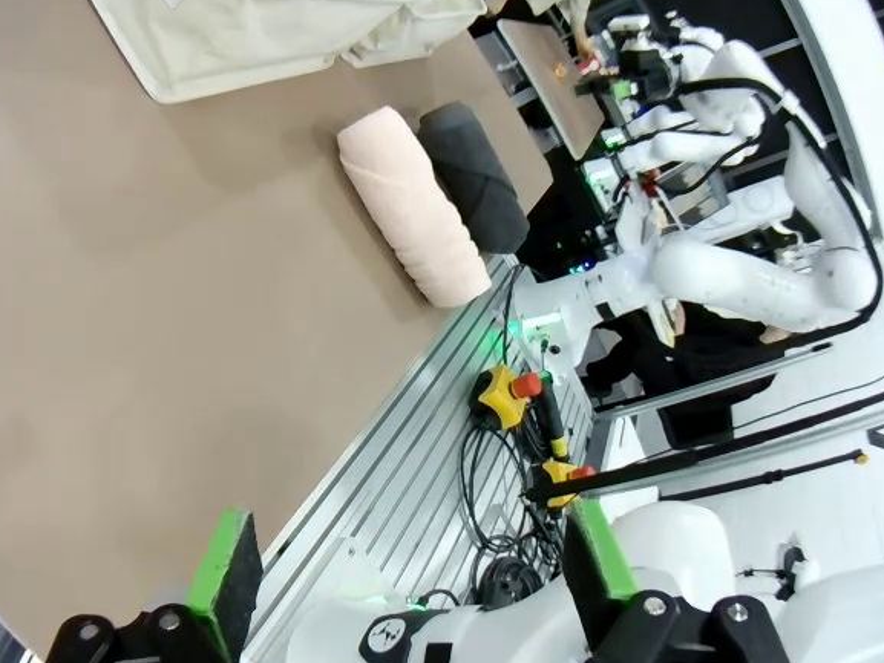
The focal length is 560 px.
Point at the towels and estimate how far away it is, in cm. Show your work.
Pixel: (412, 204)
Edge pixels: (361, 120), (465, 302)
Apparent span = √((465 − 361)² + (302 − 120)²) = 210 px
True span ≈ 21.1 cm
Depth = focal length × true span ÷ apparent span = 560 × 21.1 ÷ 210 = 56.3 cm
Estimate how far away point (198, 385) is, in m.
0.353
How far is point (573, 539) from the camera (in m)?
0.124
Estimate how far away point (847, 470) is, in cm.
230.3
